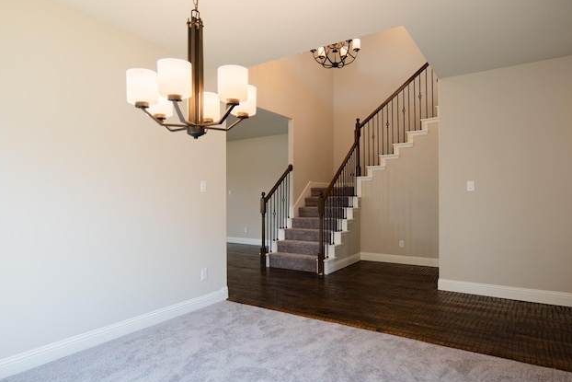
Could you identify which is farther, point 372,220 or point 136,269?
point 372,220

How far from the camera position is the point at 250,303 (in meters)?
3.60

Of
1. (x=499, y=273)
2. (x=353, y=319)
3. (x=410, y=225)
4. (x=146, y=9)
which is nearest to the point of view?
(x=146, y=9)

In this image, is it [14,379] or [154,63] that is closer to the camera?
[14,379]

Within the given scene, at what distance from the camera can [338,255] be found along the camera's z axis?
17.5 ft

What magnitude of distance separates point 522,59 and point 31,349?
16.1 ft

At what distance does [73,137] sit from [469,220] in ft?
13.0

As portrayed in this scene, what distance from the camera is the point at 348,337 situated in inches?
107

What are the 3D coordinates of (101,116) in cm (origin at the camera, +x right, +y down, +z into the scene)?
(-146, -59, 272)

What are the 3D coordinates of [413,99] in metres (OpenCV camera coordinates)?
(2.50, -1.79, 6.72)

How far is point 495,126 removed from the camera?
12.4 ft

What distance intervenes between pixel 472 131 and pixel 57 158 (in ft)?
13.3

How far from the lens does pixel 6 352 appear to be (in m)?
2.17

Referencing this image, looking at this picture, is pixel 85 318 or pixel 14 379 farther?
pixel 85 318

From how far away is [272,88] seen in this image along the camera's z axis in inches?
217

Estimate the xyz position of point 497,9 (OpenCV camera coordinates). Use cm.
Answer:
(155, -132, 250)

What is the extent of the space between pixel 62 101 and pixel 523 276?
4.56m

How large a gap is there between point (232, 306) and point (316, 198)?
3.25m

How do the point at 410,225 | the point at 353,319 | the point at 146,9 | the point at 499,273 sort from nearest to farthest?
the point at 146,9
the point at 353,319
the point at 499,273
the point at 410,225

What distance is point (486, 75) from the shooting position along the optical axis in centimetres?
383

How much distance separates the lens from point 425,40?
9.83 feet

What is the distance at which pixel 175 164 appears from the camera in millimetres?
3300

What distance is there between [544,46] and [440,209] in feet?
6.18
